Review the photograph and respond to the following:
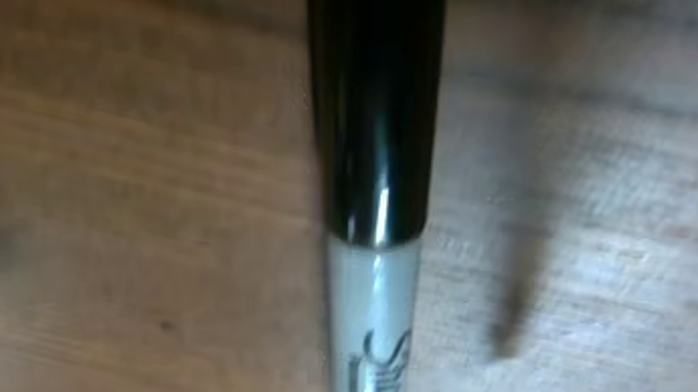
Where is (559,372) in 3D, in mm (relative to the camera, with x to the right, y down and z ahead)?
(33, 28, 107)

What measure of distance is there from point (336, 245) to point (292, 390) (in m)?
0.045

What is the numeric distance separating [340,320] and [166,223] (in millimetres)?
29

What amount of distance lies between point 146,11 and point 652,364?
89 millimetres

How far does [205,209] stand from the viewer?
9.3cm

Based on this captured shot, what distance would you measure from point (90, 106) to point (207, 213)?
0.022 metres

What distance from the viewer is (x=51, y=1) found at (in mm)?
76

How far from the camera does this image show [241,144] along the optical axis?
0.087 meters

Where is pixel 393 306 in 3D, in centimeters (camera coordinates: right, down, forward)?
(0.5, 1.4, 8.6)

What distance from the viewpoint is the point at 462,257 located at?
9.5 centimetres

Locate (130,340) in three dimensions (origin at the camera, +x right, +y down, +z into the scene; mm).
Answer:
(-38, 25, 111)

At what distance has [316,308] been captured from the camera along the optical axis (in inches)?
4.06

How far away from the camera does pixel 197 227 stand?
95 mm

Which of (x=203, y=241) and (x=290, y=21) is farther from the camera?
(x=203, y=241)

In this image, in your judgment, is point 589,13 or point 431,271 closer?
point 589,13

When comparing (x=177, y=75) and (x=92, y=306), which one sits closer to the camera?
(x=177, y=75)

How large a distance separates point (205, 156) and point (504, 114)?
0.039 meters

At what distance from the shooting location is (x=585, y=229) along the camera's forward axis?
0.298 ft

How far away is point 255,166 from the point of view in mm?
88

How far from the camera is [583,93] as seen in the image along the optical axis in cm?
8.0

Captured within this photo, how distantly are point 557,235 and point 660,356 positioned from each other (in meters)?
0.029
